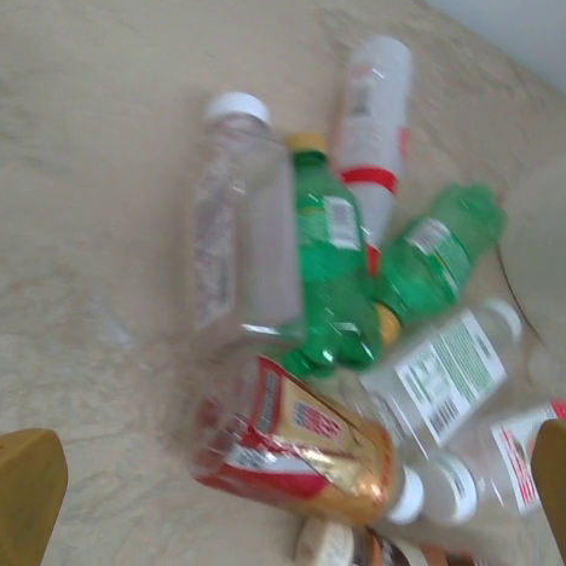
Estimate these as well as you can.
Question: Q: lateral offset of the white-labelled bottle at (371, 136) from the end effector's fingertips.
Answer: 5.7 centimetres to the right

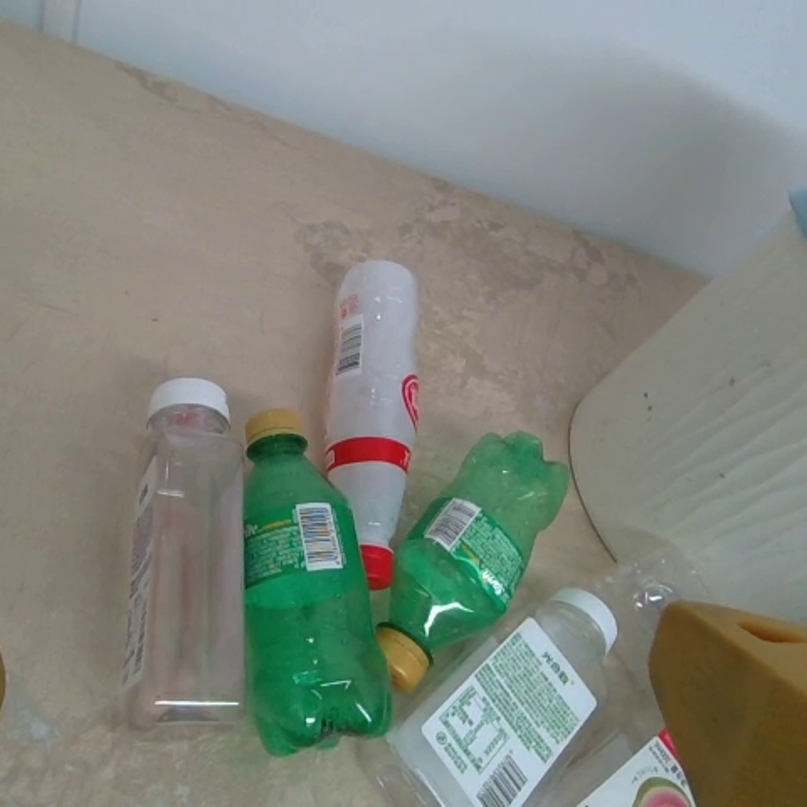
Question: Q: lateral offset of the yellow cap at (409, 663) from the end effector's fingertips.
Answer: 4.3 centimetres to the right

